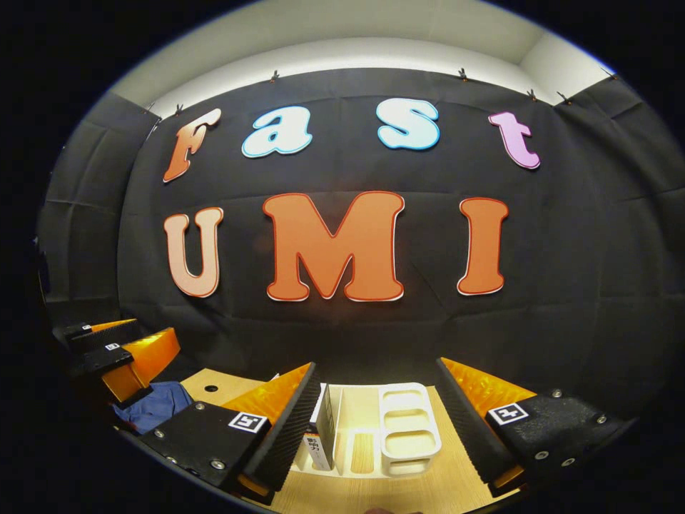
Prompt: Quick one: depth of the point at (x=387, y=91)?
A) 1457 mm
B) 926 mm
C) 588 mm
D) 2294 mm
Response: C

Prompt: Give the depth of the point at (x=260, y=203) relative to the camera.
A) 943 mm
B) 598 mm
Response: B

Prompt: For this image, determine the depth of the point at (x=345, y=417).
A) 75 mm
B) 133 mm
C) 416 mm
D) 235 mm
Response: C

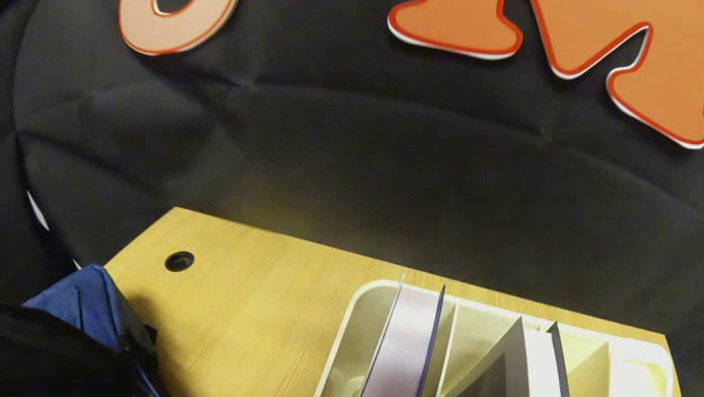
Prompt: Quick one: depth of the point at (x=391, y=119)?
A) 689 mm
B) 356 mm
Response: B

Prompt: Give the depth of the point at (x=159, y=147) relative to the camera.
A) 506 mm
B) 284 mm
C) 902 mm
Response: A

Prompt: For this image, determine the depth of the point at (x=624, y=310).
A) 386 mm
B) 218 mm
Response: A

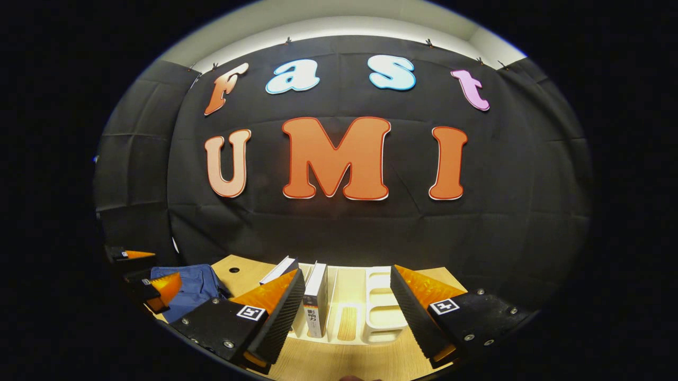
Prompt: Quick one: depth of the point at (x=283, y=147)?
A) 144 mm
B) 558 mm
C) 355 mm
D) 226 mm
Response: B

Prompt: Give the depth of the point at (x=205, y=198) relative to the camera.
A) 320 mm
B) 642 mm
Response: B

Prompt: For this image, determine the depth of the point at (x=388, y=313).
A) 267 mm
B) 584 mm
Response: A

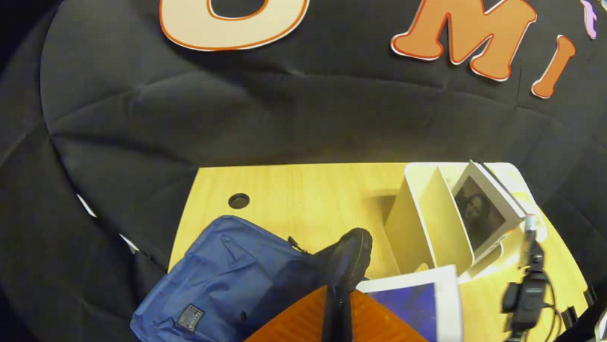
Prompt: Quick one: depth of the point at (x=149, y=258)?
A) 726 mm
B) 414 mm
Response: A

Prompt: Give the depth of the point at (x=148, y=265) relative to the camera.
A) 1249 mm
B) 698 mm
Response: B

Prompt: For this image, determine the depth of the point at (x=229, y=125).
A) 271 mm
B) 557 mm
Response: B

